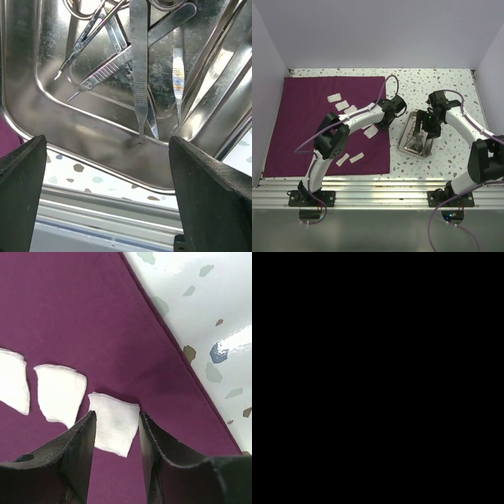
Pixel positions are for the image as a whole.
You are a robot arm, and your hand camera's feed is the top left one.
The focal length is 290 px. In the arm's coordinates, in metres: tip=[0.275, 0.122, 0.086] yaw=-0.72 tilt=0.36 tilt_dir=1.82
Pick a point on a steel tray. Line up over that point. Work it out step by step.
Steel tray: at (20, 96)
Where the gripper would land: (137, 73)
Offset right in the image ≈ -0.091 m
Offset up in the image ≈ -0.029 m
Image right, in the arm's axes = (cos(yaw), sin(yaw)) = (cos(-0.72), sin(-0.72)) = (0.752, -0.659)
Image up, in the arm's axes = (-sin(yaw), cos(yaw)) = (0.659, 0.752)
Move = offset right × image right + offset up × image up = -0.091 × (0.752, -0.659) + (-0.029) × (0.659, 0.752) = (-0.088, 0.038) m
Target = tip + move = (0.275, 0.122) + (-0.088, 0.038) = (0.187, 0.160) m
Length of the move = √((-0.088)² + 0.038²) = 0.096 m
Lined up before the move (within 0.02 m)? 0.096 ≥ 0.02, so no
